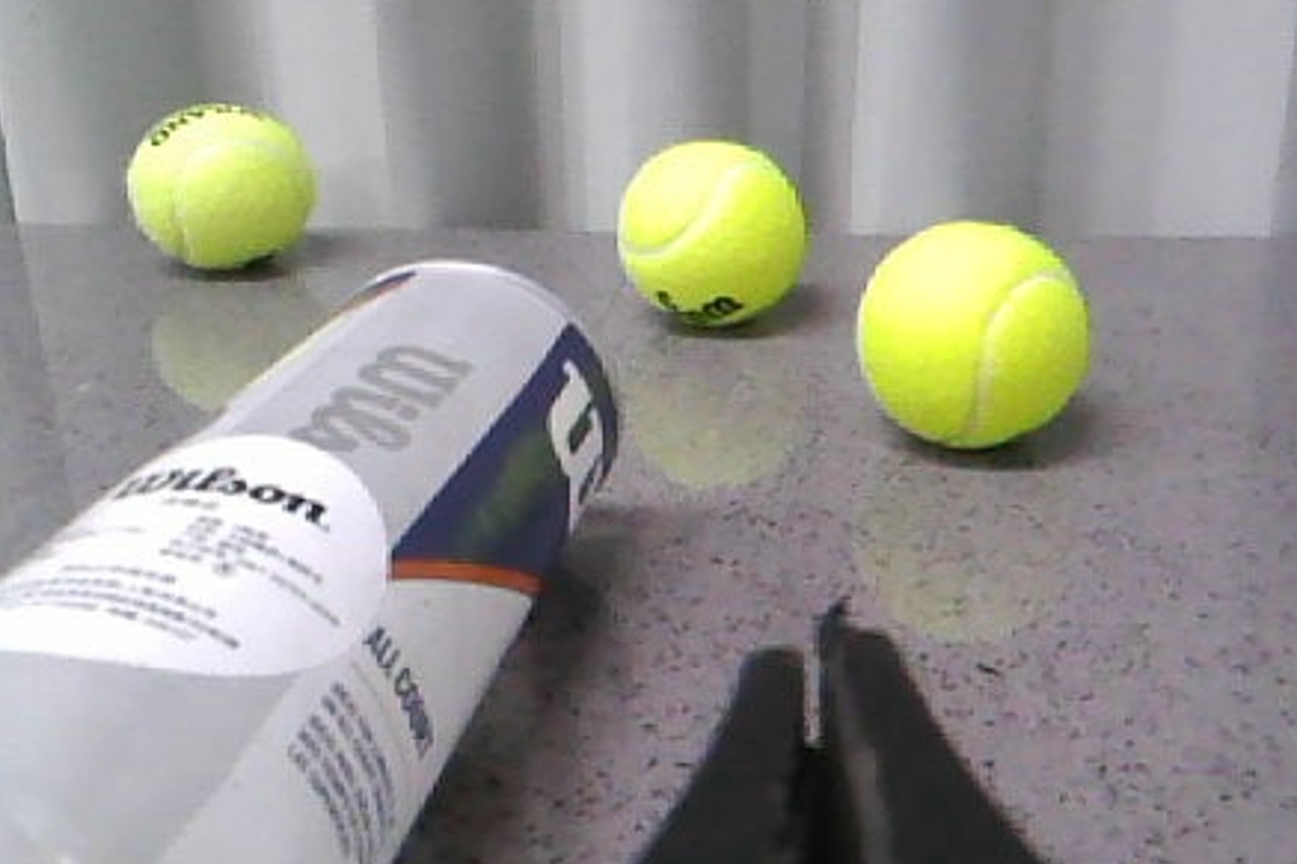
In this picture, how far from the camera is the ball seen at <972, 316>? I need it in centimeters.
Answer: 40.3
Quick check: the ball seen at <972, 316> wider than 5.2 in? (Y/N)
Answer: N.
